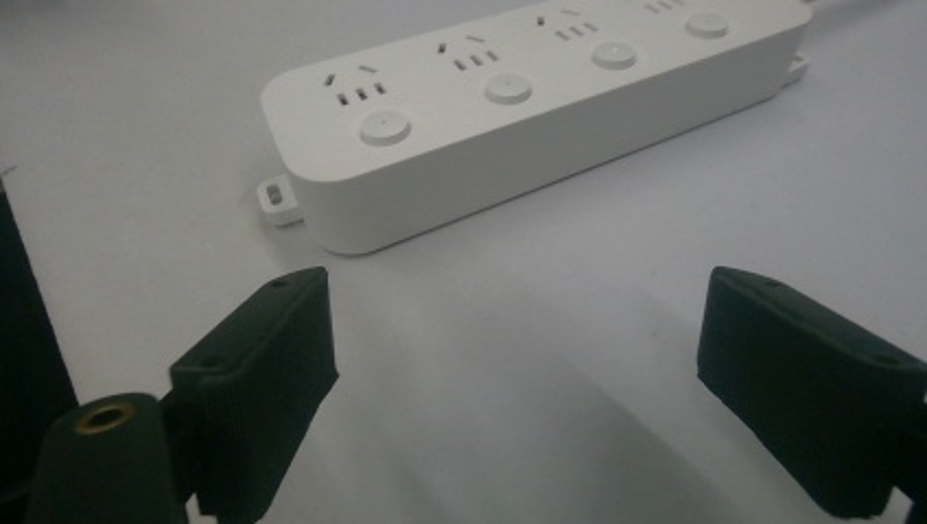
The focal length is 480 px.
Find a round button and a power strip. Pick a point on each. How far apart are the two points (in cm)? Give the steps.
Round button: pixel (383, 127), depth ≈ 13.8 cm
Power strip: pixel (427, 125), depth ≈ 14.1 cm
Offset in the image plane ≈ 1.3 cm
Depth offset = 14.1 − 13.8 = 0.3 cm
Total distance = √(offset in the image plane² + depth offset²) = √(1.3² + 0.3²) = 1.3 cm
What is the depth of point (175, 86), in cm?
22.2
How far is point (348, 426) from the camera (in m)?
0.117
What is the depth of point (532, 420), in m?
0.117
